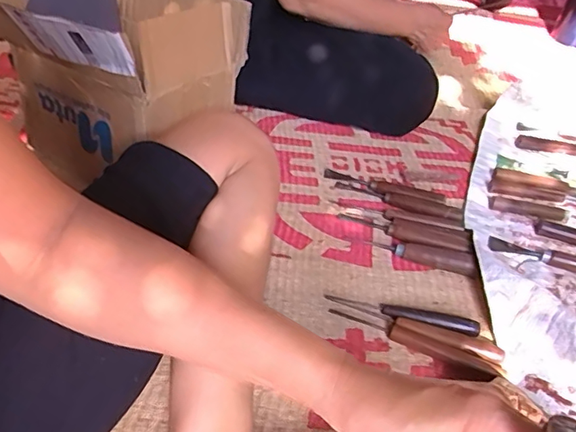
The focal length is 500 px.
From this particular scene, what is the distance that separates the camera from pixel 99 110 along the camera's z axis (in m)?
0.59

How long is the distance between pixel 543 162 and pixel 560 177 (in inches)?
1.63

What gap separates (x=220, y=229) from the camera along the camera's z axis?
459mm

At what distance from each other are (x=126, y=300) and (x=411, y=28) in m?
0.76

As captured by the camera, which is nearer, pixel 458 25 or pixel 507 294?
pixel 507 294

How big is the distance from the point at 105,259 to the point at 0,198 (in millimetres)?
66

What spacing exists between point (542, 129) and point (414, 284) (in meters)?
0.45

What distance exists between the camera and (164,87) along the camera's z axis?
0.55m

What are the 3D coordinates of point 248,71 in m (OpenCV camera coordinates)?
(-0.064, -0.236, 0.825)

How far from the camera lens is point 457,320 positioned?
52.5cm

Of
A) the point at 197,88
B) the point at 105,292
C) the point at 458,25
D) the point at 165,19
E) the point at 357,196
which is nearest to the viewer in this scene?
the point at 105,292

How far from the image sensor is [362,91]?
773 millimetres

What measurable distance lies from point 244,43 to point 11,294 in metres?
0.43

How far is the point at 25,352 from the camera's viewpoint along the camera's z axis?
354 mm

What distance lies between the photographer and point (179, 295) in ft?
0.99

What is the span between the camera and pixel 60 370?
359 mm

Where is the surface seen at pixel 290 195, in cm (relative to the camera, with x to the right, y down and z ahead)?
(0.4, -2.8, 69.3)

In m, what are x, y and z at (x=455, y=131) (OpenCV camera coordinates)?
(0.288, -0.145, 0.852)

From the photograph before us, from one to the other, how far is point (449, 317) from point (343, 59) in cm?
42.6

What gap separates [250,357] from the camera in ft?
0.95

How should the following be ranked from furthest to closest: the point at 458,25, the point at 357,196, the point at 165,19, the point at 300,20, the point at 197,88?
the point at 458,25
the point at 300,20
the point at 357,196
the point at 197,88
the point at 165,19

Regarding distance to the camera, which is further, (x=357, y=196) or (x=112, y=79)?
(x=357, y=196)
